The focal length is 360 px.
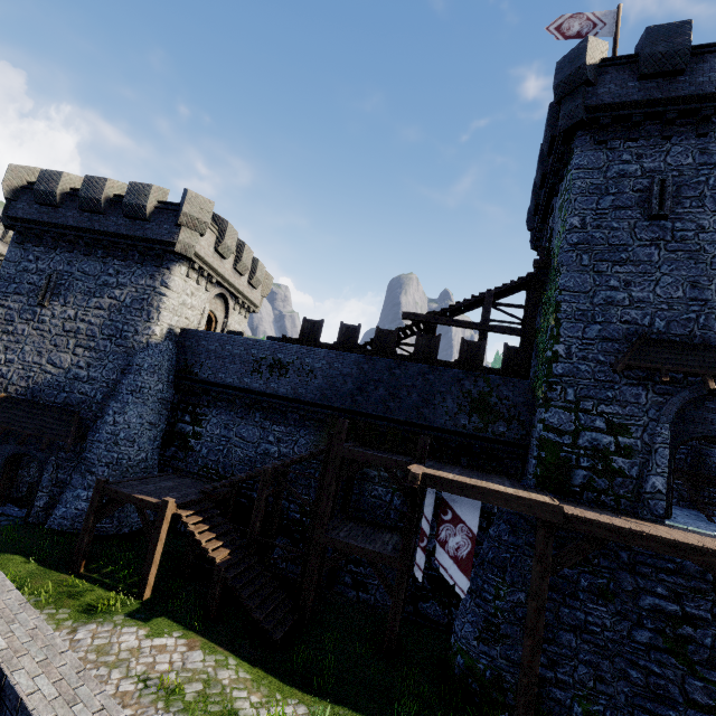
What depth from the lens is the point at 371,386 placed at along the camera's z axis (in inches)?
640

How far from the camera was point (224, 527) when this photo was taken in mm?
13406

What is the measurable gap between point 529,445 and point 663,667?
677 centimetres

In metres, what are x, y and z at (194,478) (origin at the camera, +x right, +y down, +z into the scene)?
(-7.45, 5.47, 16.28)

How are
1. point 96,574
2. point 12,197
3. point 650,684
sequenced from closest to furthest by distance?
1. point 650,684
2. point 96,574
3. point 12,197

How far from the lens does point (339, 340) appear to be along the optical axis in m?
18.1

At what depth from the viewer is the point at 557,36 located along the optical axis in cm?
1622

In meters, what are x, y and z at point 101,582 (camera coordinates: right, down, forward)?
(-8.80, 7.69, 12.27)

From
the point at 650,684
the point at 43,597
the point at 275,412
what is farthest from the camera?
the point at 275,412

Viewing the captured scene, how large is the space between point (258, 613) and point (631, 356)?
14320 millimetres

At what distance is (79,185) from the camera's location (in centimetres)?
1959

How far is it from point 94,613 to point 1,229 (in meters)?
30.7

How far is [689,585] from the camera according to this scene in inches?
391

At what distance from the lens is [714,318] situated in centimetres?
1141

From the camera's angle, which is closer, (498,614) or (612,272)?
(498,614)

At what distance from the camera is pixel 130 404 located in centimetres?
1688

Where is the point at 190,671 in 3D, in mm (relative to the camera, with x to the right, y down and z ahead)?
(-4303, 8074, 9211)

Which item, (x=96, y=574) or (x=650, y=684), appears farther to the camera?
(x=96, y=574)

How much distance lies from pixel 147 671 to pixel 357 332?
45.3ft

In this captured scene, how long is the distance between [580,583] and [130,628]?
43.3ft

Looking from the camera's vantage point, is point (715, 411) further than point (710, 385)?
Yes

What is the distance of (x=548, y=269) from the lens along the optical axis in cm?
1577

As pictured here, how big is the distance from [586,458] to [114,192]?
24629 millimetres
